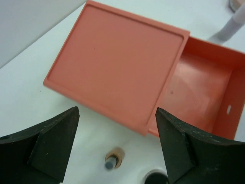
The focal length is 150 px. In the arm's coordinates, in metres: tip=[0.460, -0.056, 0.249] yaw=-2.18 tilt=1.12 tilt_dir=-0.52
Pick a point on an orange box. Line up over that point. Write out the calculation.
Orange box: at (115, 73)
Going straight down, the gripper lands at: (130, 117)
Error right in the image ≈ -0.023 m
Error up in the image ≈ 0.075 m
Image right, in the arm's axes = (cos(yaw), sin(yaw)) = (cos(-2.18), sin(-2.18)) = (-0.572, -0.820)
Image up, in the arm's axes = (-sin(yaw), cos(yaw)) = (0.820, -0.572)
Move = error right × image right + error up × image up = -0.023 × (-0.572, -0.820) + 0.075 × (0.820, -0.572) = (0.075, -0.024) m
Target = tip + move = (0.460, -0.056) + (0.075, -0.024) = (0.535, -0.080) m
Distance to move = √(0.075² + (-0.024)²) = 0.079 m
Lined up to begin with (within 0.02 m)? 0.079 ≥ 0.02, so no
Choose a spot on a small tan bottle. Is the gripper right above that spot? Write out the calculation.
Small tan bottle: at (114, 158)
Going straight down, the gripper lands at: (130, 117)
Error right in the image ≈ -0.042 m
Error up in the image ≈ -0.073 m
Image right, in the arm's axes = (cos(yaw), sin(yaw)) = (cos(-2.18), sin(-2.18)) = (-0.572, -0.820)
Image up, in the arm's axes = (-sin(yaw), cos(yaw)) = (0.820, -0.572)
Move = error right × image right + error up × image up = -0.042 × (-0.572, -0.820) + (-0.073) × (0.820, -0.572) = (-0.036, 0.076) m
Target = tip + move = (0.460, -0.056) + (-0.036, 0.076) = (0.424, 0.020) m
Distance to move = √((-0.036)² + 0.076²) = 0.084 m
Lined up (within 0.02 m)? 0.084 ≥ 0.02, so no
